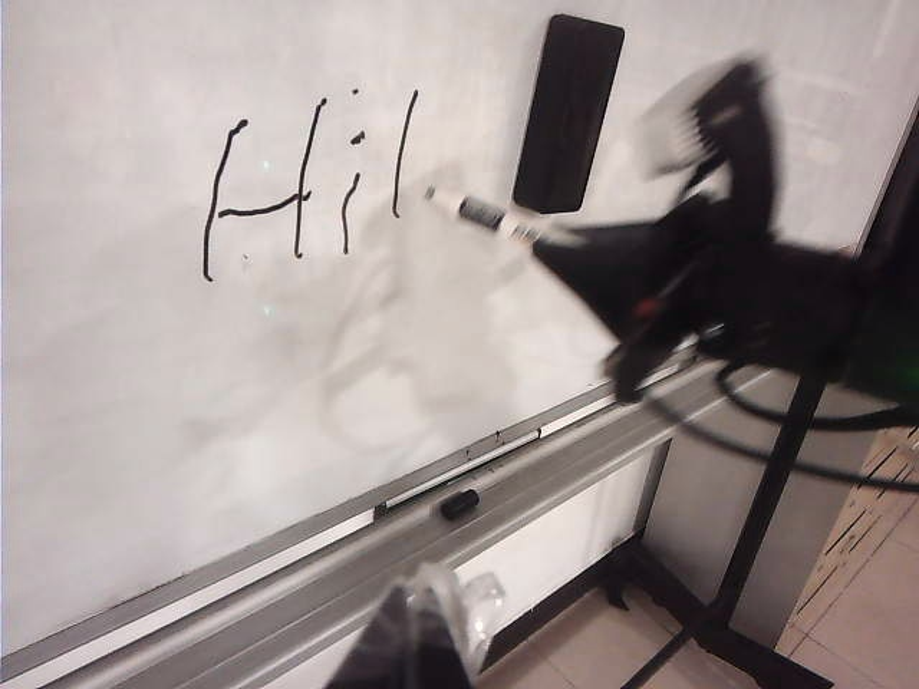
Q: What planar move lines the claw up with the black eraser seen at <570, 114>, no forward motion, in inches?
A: right: 2.8 and up: 0.2
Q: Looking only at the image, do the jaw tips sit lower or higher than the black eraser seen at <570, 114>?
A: lower
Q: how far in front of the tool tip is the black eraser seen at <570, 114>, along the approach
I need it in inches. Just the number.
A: 15.4
